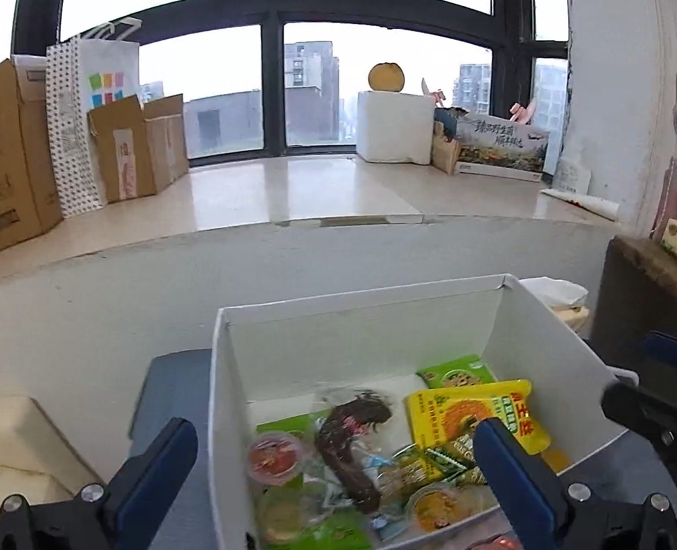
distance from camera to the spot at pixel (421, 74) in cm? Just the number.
87.4
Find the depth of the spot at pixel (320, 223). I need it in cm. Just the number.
42.4
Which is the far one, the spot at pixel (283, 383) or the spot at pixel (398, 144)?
spot at pixel (398, 144)
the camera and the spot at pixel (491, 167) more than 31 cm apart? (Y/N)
Y
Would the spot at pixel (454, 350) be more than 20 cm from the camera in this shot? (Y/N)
Y
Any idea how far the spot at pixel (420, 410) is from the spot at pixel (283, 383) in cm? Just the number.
13.4
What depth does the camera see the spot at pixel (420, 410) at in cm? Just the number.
28.4
